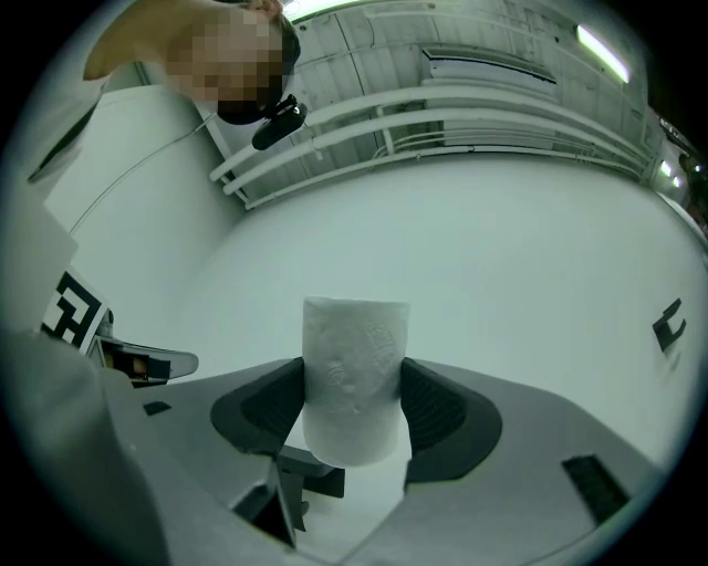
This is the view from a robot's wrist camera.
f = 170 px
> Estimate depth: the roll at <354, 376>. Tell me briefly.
Along the camera's viewing axis, the roll at <354, 376> is 8.8 cm out.
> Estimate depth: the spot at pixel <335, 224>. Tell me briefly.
Along the camera's viewing axis, the spot at pixel <335, 224> is 67.6 cm out.
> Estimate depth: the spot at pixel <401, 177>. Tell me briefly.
Along the camera's viewing axis, the spot at pixel <401, 177> is 85.5 cm out.
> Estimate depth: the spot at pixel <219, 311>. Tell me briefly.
Along the camera's viewing axis, the spot at pixel <219, 311> is 53.7 cm out.
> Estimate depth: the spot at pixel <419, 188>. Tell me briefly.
Along the camera's viewing axis, the spot at pixel <419, 188> is 70.5 cm out.
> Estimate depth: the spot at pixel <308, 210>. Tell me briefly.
Along the camera's viewing axis, the spot at pixel <308, 210> is 88.3 cm out.
